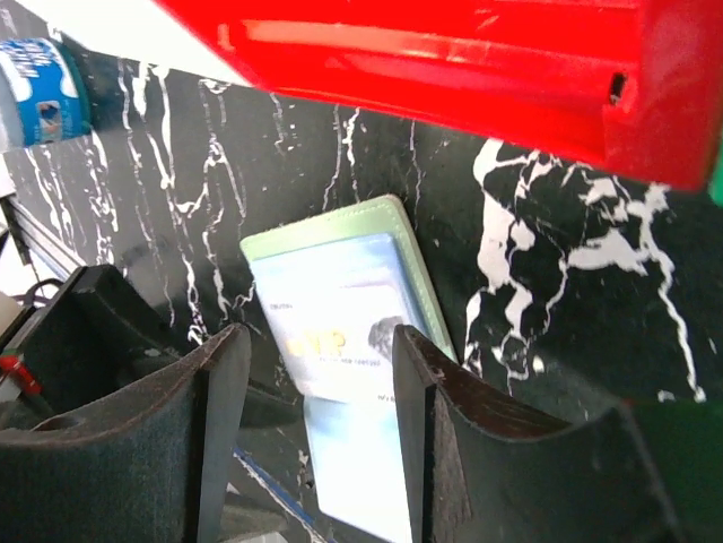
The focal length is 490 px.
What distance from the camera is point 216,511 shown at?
108mm

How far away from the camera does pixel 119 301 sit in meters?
0.217

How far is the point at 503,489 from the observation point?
0.053 m

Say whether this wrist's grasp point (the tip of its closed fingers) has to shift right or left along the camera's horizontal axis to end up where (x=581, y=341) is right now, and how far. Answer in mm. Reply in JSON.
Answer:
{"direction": "right", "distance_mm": 78}

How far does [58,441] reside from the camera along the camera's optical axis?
0.051 metres

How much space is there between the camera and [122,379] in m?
0.228

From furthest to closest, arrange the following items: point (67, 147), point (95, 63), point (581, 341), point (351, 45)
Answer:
point (67, 147) > point (95, 63) > point (581, 341) > point (351, 45)

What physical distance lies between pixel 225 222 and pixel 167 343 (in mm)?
69

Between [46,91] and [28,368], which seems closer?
[28,368]

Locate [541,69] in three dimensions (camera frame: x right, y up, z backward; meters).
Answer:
(0.030, 0.034, -0.084)

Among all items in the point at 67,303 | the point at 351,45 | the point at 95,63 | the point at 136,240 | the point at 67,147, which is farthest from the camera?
the point at 67,147

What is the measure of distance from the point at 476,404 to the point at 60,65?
337 mm

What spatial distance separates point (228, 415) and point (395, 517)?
14.2cm

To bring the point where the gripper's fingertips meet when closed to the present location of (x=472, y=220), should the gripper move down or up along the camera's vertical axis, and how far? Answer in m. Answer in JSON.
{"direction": "up", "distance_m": 0.035}

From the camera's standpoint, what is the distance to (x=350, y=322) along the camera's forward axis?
0.197 metres

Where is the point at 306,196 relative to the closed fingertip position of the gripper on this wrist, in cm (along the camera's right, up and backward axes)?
(-0.9, 5.0, -5.5)

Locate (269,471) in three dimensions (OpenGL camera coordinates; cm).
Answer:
(-6.7, -14.5, -35.0)

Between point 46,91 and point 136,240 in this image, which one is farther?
point 136,240

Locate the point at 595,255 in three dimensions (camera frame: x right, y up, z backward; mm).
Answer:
(63, 4, -133)

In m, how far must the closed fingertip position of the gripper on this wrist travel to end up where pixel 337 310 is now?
0.052

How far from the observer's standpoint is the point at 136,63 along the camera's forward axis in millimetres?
256

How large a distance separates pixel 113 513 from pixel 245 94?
7.11 inches

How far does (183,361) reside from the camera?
106mm

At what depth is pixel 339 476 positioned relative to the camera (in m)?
0.244

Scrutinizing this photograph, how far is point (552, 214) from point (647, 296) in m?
0.032

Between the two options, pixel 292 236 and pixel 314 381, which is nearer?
pixel 292 236
